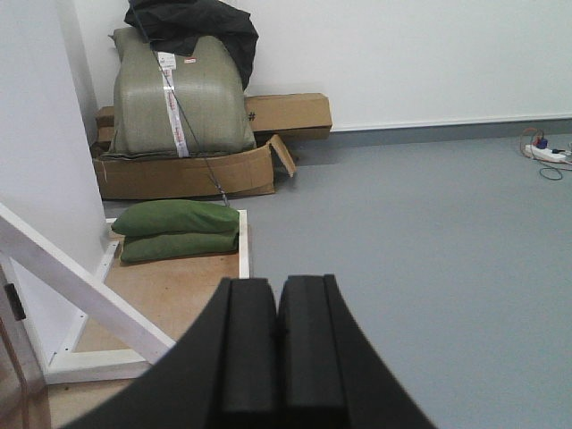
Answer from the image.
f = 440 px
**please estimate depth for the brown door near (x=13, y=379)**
87.6 centimetres.

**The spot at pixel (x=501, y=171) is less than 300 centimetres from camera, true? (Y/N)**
Y.

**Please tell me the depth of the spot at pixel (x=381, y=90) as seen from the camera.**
257.2 centimetres.

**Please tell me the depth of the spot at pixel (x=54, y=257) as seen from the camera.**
101.5 centimetres.

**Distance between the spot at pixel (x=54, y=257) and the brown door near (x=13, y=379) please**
26.1 centimetres.

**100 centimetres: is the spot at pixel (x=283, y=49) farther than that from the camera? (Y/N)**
Y.

